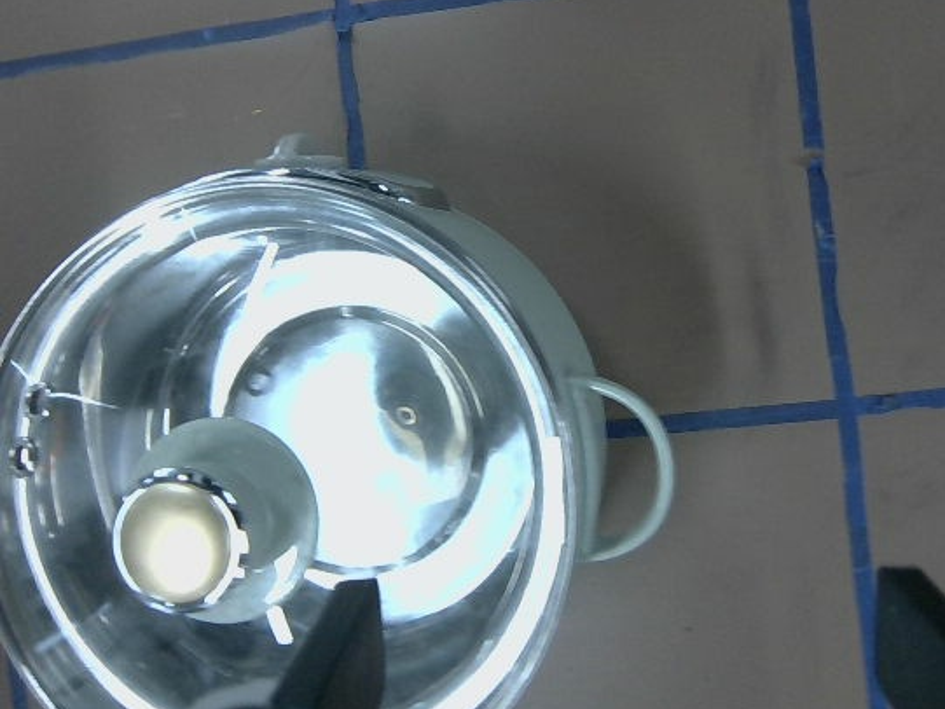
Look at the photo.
[request] Under 5 inches from my fingertips to the lid at pixel (273,397)? Yes or no?
[reply] no
